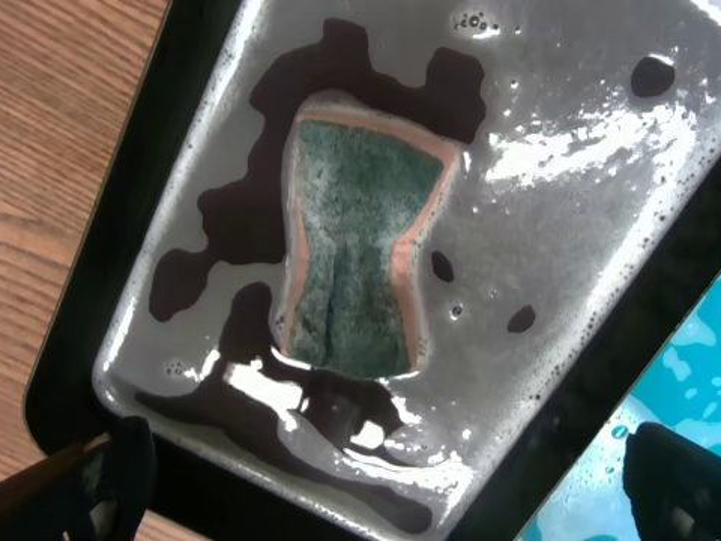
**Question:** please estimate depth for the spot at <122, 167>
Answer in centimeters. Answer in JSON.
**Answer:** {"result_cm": 17.0}

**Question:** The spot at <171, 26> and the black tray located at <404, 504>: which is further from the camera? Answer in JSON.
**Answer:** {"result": "black tray located at <404, 504>"}

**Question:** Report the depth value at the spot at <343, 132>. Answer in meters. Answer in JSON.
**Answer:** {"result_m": 0.161}

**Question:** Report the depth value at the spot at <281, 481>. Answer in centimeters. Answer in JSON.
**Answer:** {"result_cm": 22.2}

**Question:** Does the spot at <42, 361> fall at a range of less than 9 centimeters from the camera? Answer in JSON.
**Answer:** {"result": false}

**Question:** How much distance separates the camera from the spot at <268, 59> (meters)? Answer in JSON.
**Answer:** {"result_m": 0.179}

